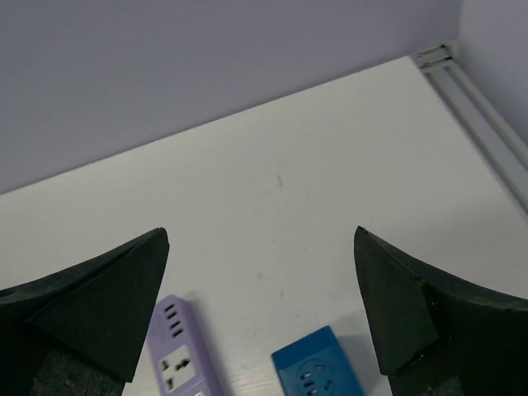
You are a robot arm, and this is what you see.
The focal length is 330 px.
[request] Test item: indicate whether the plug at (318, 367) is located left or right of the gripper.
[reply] Right
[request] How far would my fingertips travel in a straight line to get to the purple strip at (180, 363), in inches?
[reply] 9.8 in
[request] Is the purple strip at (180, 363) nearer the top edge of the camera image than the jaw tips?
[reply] No
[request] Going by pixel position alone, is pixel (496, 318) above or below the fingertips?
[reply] Below
